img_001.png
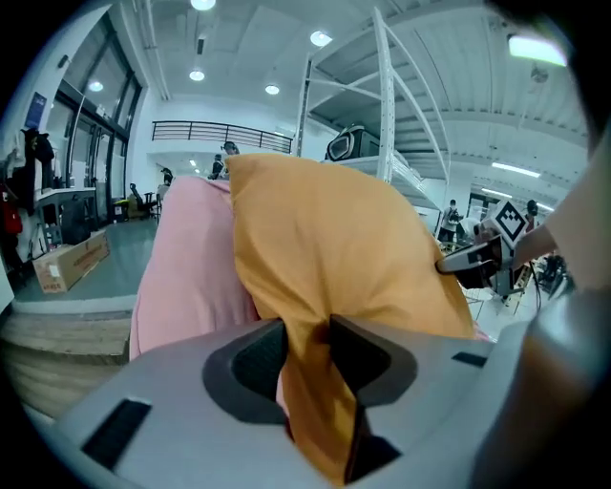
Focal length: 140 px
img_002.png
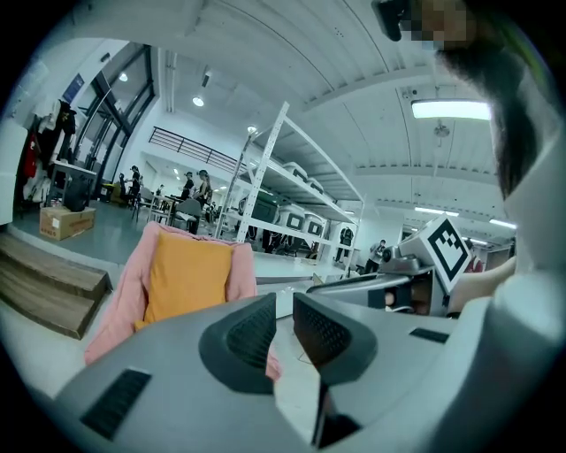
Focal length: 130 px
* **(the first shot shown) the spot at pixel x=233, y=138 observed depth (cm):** 415.3
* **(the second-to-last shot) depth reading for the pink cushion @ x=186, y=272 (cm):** 13.1
